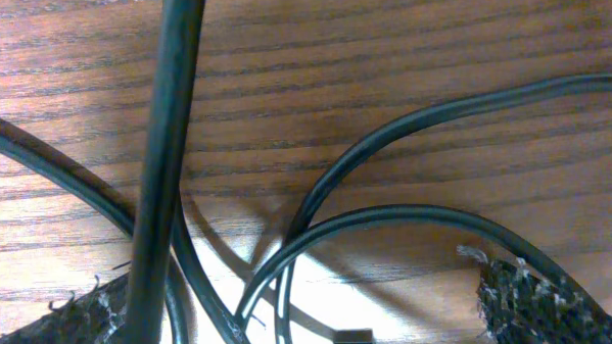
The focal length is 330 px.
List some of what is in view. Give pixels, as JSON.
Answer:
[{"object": "black cables", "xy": [396, 211]}]

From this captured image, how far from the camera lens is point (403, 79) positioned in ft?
0.271

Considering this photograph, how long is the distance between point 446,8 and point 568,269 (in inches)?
3.21

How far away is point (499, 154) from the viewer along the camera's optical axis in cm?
8.7

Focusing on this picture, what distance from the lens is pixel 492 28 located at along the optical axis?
0.261 ft

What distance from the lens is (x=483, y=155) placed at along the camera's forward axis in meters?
0.087

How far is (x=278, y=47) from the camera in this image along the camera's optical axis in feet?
0.267

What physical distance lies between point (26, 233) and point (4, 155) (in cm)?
2.2

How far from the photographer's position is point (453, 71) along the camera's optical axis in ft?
0.269

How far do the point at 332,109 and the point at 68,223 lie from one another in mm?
80

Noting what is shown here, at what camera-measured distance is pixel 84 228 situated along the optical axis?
0.307ft

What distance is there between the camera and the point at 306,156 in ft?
0.287

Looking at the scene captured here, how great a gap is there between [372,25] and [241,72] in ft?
0.111

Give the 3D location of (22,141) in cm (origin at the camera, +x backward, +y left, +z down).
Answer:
(-8.8, 7.5, -0.8)

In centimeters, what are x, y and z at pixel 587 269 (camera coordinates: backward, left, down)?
(-9.4, -8.2, 2.9)
